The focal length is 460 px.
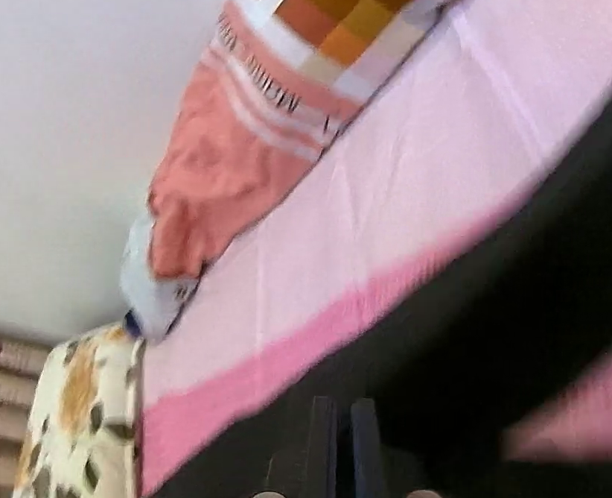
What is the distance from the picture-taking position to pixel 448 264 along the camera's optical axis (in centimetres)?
24.6

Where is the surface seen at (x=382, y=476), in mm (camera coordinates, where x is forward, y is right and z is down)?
(84, 15, 45)

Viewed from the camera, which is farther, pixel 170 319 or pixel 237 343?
pixel 170 319

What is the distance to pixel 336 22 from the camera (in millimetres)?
310

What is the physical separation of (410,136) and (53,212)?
0.63 metres

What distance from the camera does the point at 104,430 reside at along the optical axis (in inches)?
25.93

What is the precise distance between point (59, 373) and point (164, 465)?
395 millimetres

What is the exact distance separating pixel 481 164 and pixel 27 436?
1.01 m

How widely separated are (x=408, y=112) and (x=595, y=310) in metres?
0.21

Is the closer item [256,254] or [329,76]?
[329,76]

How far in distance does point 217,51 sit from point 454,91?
0.753 ft

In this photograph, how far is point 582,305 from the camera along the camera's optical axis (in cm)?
16.8

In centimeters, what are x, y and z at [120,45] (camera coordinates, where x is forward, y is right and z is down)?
(47.1, -21.7, -24.0)

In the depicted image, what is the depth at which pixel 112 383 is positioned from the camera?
698mm

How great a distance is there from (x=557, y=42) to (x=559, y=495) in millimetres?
243

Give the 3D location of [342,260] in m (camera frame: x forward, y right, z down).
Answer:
(0.347, 0.028, 0.009)

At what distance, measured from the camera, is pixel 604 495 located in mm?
136

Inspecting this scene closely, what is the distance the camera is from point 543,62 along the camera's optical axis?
231mm

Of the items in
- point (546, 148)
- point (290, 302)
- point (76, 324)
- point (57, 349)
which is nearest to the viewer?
point (546, 148)

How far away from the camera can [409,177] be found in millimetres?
308

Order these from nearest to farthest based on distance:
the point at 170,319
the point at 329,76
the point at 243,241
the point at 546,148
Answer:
the point at 546,148
the point at 329,76
the point at 243,241
the point at 170,319

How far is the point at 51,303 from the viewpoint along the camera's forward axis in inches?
37.19

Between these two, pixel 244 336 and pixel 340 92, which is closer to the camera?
pixel 340 92
